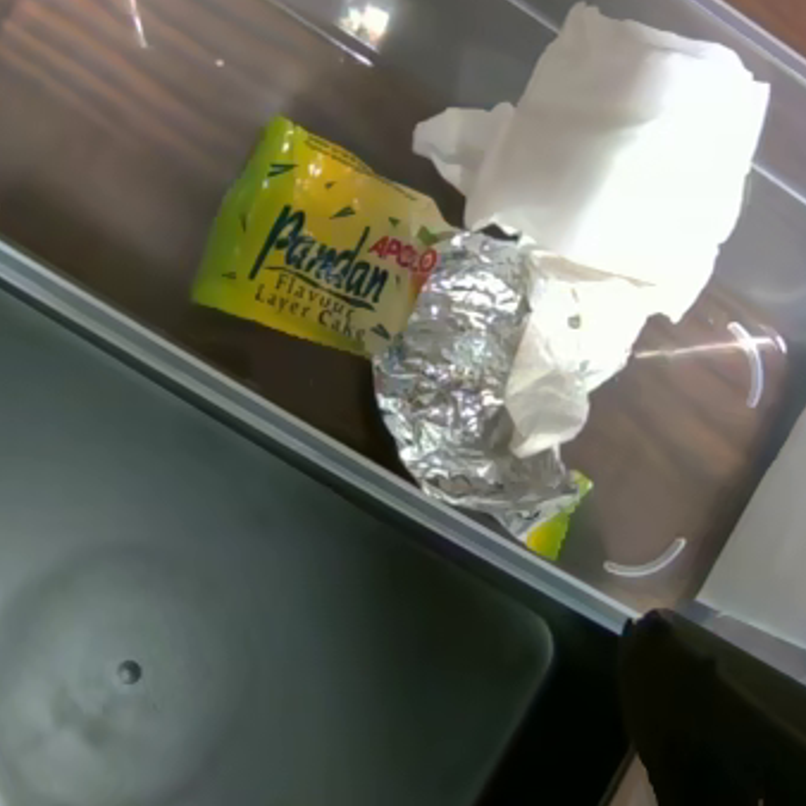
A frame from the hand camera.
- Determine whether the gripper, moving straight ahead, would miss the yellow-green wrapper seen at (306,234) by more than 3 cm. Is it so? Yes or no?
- No
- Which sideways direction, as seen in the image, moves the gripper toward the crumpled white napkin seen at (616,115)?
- Right
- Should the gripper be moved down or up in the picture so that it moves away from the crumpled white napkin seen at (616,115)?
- Down
